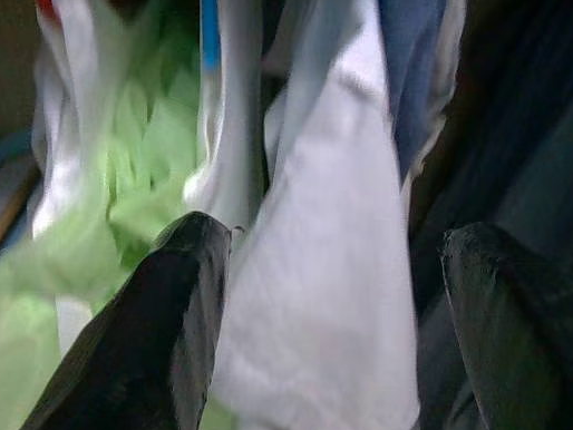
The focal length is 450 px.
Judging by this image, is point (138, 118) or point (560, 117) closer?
point (138, 118)

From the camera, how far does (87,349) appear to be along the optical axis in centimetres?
6.2

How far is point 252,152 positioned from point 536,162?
0.238 m

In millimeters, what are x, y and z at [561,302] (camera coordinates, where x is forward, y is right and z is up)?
(66, 41, -13)

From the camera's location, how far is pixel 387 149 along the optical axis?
0.172m

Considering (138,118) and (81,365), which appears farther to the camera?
(138,118)

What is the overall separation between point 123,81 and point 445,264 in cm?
22.4

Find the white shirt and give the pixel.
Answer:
[324,322]

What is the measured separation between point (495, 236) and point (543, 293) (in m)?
0.019

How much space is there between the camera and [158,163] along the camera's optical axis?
26.4 cm

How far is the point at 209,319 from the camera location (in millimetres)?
81

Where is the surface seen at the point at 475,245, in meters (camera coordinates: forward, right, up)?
(0.086, 0.037, -0.006)

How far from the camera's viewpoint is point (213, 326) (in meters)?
0.086

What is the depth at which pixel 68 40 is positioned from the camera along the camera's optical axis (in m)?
0.211

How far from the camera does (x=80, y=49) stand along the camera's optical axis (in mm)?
218

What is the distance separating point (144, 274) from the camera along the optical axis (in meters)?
0.073

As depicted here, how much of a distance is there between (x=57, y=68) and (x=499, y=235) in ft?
0.761
